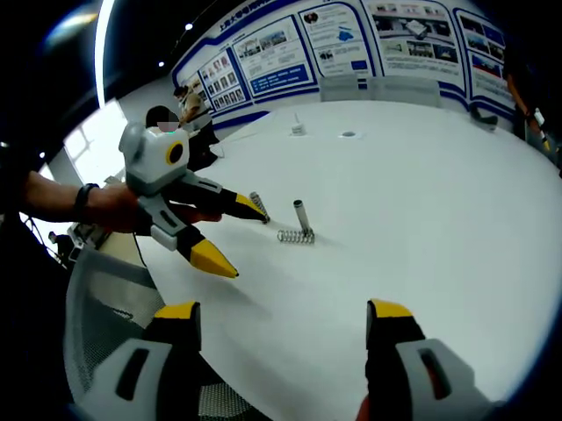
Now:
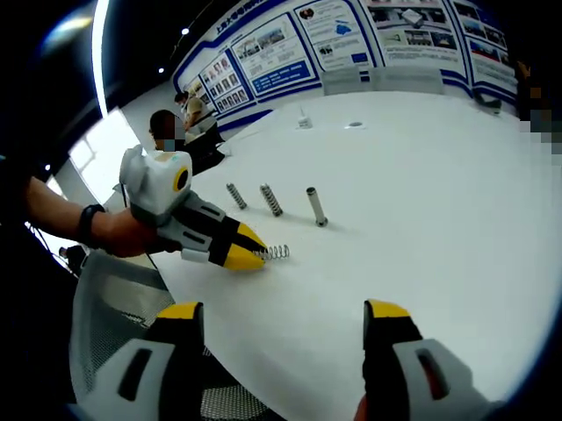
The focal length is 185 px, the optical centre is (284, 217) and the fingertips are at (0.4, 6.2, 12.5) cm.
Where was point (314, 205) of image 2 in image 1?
[301, 217]
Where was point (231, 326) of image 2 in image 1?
[225, 329]
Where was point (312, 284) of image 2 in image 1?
[299, 292]
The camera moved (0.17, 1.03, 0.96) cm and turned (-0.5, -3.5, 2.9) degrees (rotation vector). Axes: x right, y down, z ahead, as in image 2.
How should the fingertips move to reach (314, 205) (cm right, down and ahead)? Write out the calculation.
Match in image 1: (301, 217)
Lens distortion: small
Corrected for the turn = (301, 217) rotated by (0.5, 3.5, -2.9) degrees = (312, 214)
Parallax in y = 214 - 205 = 9 px, too small to triangulate
Depth by eye ≈ 22.4 cm
Right of the camera = (x - centre x) · depth / focal length = (314 - 284) · 22.4 / 185 = 3.6 cm
Down from the camera = (y - centre y) · depth / focal length = (205 - 217) · 22.4 / 185 = -1.5 cm
Offset = (right, down, depth) - fingertips = (3.6, -1.5, 22.4) - (0.4, 6.2, 12.5) = (3.2, -7.7, 9.9) cm
Between the fingers? no
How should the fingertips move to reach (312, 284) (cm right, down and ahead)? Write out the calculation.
Match in image 1: (299, 292)
Lens distortion: small
Corrected for the turn = (299, 292) rotated by (0.5, 3.5, -2.9) degrees = (314, 290)
Parallax in y = 290 - 284 = 6 px, too small to triangulate
Depth by eye ≈ 19.1 cm
Right of the camera ≈ 3.0 cm
Down from the camera ≈ 7.3 cm
Offset = (right, down, depth) - fingertips = (3.0, 7.3, 19.1) - (0.4, 6.2, 12.5) = (2.6, 1.1, 6.6) cm
Between the fingers? no
